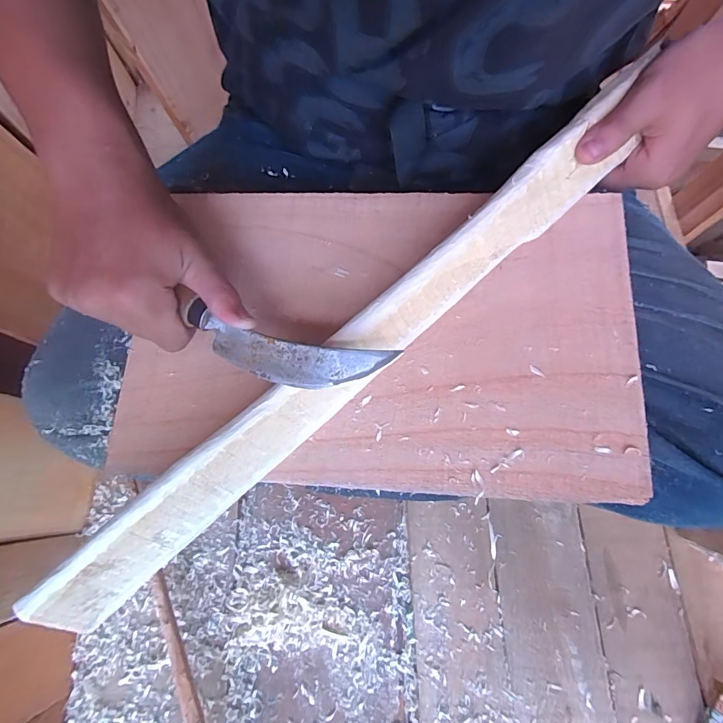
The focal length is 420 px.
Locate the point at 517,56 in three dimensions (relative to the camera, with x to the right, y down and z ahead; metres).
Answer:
(0.086, -0.169, 0.232)

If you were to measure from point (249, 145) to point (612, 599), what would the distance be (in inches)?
21.96

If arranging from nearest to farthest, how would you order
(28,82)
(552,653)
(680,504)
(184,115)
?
(28,82) → (680,504) → (552,653) → (184,115)

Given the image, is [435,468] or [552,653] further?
[552,653]

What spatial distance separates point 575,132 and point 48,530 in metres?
0.540

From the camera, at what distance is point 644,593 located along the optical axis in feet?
1.373

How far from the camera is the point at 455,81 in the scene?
24.6cm

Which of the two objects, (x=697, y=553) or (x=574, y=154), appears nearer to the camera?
(x=574, y=154)

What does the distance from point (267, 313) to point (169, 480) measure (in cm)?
12.2

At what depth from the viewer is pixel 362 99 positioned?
285mm

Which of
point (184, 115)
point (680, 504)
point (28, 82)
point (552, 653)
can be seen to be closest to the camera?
point (28, 82)

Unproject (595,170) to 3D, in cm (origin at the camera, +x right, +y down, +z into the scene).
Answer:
(15.3, -12.5, 27.4)

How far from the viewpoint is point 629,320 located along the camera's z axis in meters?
0.262

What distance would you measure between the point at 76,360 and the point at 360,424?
0.211m

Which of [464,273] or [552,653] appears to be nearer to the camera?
[464,273]

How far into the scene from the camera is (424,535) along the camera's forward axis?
0.436m

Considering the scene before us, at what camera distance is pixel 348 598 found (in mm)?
424

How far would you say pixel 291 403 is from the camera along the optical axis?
0.762 feet

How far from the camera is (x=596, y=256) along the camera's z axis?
0.278m

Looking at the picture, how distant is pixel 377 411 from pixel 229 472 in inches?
3.65

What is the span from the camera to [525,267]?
28.0 cm

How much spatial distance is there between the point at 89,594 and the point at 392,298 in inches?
8.99

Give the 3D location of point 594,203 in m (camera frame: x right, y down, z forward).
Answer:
(0.159, -0.108, 0.287)
